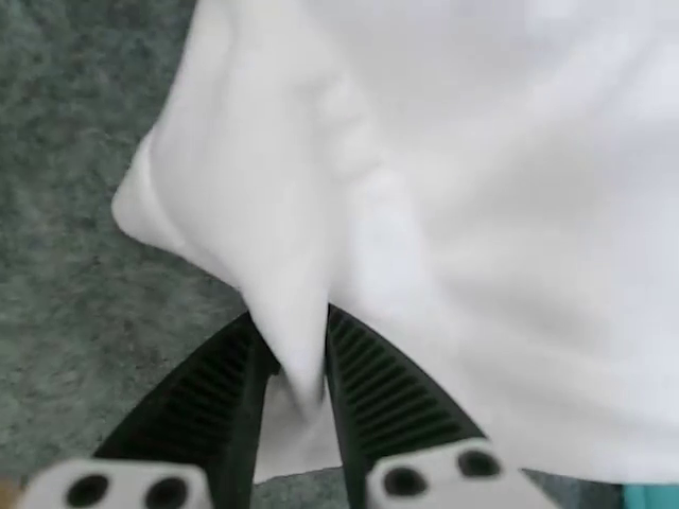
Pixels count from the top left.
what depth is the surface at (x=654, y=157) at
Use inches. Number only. 4.5
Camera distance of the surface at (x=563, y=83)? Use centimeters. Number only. 10.5
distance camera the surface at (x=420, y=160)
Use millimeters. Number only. 109
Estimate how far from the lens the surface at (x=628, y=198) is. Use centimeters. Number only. 11.7
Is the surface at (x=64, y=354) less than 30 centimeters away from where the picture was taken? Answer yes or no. yes
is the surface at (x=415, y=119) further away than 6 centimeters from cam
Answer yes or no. yes
